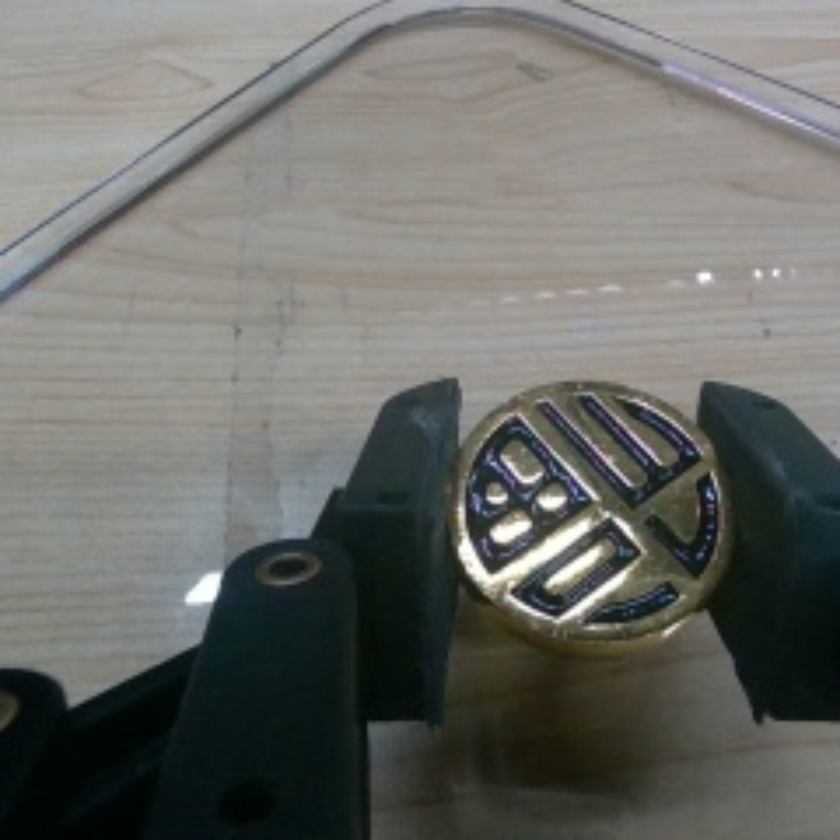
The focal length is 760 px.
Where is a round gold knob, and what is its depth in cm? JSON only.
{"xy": [593, 512], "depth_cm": 7.5}
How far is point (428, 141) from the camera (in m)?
0.174
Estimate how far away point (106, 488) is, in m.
0.125
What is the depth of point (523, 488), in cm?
7.6
